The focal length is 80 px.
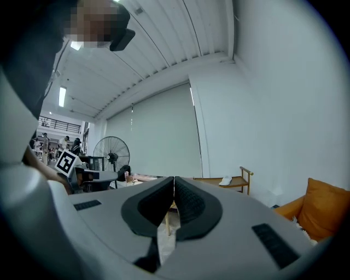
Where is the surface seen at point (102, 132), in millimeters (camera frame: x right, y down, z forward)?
(-2940, -223, 2657)

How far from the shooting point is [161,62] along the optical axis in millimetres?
1348

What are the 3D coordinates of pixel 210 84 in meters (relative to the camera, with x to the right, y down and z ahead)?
(0.598, -0.915, 1.200)

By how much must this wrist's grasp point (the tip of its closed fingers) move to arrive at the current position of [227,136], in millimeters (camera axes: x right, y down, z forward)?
(721, -70, 930)

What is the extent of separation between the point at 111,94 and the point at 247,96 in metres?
3.310

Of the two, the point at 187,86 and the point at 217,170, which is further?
the point at 187,86

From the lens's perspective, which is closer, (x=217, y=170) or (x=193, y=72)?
(x=217, y=170)

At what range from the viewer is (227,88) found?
3.557 feet

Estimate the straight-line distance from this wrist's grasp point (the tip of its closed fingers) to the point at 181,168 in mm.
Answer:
1360

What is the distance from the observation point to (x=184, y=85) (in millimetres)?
1565

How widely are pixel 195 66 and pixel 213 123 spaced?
1.176 m

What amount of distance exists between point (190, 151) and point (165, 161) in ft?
1.664

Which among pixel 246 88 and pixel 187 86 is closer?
pixel 246 88

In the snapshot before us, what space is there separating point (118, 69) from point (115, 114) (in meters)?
1.684

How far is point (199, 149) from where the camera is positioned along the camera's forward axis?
1291 mm

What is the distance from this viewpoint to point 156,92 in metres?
1.834

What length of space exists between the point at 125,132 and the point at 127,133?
0.347 feet

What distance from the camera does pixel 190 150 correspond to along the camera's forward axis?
4.451ft

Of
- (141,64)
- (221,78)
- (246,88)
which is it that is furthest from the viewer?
(141,64)

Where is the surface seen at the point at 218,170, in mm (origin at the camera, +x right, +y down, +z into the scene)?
(602, 455, 1027)

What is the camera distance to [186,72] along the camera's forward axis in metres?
1.389

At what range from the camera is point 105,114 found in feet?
8.423

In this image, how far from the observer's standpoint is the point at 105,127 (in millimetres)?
2788

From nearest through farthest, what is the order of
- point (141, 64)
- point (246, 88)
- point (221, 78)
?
point (246, 88) → point (221, 78) → point (141, 64)

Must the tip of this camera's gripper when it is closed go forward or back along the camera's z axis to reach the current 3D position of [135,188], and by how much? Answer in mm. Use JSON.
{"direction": "back", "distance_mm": 43}

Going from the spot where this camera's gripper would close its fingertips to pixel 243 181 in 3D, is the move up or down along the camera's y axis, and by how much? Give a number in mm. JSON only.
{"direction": "down", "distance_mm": 422}

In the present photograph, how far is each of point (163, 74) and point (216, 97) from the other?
3.851 feet
